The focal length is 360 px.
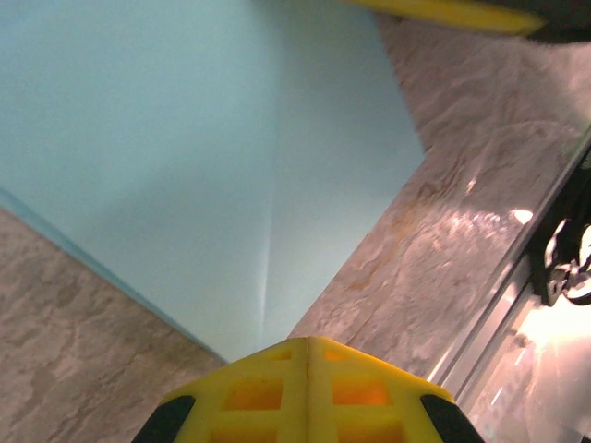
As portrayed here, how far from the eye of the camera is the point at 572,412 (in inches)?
17.69

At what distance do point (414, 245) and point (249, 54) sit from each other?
0.320 feet

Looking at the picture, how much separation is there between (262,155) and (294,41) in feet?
0.097

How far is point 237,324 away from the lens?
10.1 centimetres

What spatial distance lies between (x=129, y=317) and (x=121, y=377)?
15 mm

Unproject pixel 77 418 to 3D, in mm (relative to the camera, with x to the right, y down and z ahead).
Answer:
(-49, 44, 79)

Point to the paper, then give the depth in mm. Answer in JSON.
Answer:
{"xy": [186, 157], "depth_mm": 81}

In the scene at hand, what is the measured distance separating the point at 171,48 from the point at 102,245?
0.142 feet

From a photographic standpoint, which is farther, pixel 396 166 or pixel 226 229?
pixel 396 166

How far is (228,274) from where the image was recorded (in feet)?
0.313

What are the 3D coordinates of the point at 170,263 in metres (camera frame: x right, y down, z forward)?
(-0.030, 0.010, 0.085)

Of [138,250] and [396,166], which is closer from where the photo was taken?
[138,250]

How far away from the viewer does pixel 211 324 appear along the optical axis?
0.313 ft

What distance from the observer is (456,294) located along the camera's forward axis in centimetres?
18.0

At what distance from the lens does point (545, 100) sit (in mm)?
193

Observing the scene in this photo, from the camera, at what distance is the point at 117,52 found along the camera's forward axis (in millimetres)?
68

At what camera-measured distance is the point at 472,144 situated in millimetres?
156

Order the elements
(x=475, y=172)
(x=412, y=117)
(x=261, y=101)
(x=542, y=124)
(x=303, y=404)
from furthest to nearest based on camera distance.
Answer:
1. (x=542, y=124)
2. (x=475, y=172)
3. (x=412, y=117)
4. (x=261, y=101)
5. (x=303, y=404)
